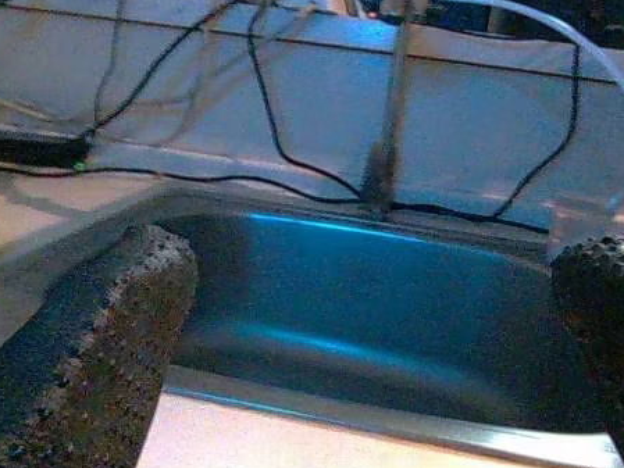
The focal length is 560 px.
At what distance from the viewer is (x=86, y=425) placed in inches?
2.61

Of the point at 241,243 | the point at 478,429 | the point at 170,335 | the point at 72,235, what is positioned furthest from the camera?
the point at 241,243

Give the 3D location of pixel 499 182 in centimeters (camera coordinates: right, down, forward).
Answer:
(23.4, -6.5, 69.2)

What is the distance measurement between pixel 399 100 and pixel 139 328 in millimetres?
602

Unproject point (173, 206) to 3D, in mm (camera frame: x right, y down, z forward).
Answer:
(-156, -32, 632)

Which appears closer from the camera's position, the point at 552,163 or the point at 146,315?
the point at 146,315

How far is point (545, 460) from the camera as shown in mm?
274

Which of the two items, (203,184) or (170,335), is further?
(203,184)

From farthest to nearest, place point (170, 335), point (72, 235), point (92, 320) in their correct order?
point (72, 235)
point (170, 335)
point (92, 320)

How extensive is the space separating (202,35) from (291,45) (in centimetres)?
11.3

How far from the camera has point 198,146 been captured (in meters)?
0.747

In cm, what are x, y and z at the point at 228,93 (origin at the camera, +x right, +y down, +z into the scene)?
(-10.8, -18.0, 71.1)

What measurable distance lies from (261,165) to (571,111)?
38.7 centimetres

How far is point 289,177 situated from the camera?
0.723m

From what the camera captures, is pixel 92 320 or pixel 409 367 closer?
pixel 92 320

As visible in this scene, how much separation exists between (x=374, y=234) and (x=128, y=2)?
421mm

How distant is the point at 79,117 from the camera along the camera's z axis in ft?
2.483

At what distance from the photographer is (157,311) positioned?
3.44 inches

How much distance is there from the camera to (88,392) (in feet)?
0.219

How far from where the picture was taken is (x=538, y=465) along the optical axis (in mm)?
269

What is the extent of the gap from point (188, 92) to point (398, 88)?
0.273 meters

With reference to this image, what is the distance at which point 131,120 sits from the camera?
75.1cm

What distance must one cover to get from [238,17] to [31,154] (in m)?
0.317
